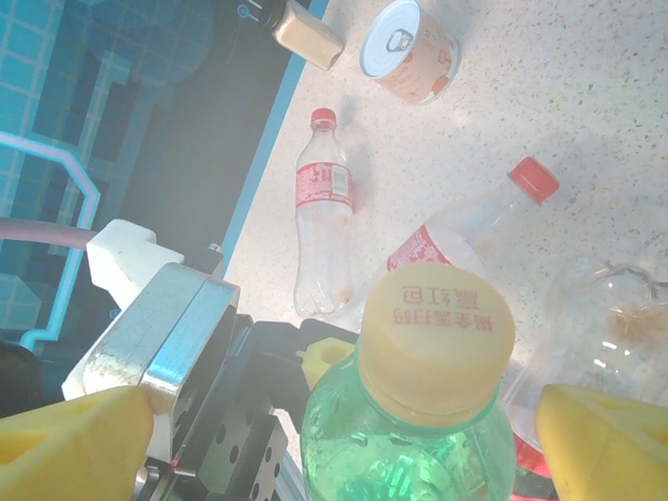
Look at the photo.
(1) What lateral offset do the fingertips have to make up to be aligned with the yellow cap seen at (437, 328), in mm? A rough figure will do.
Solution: 17 right
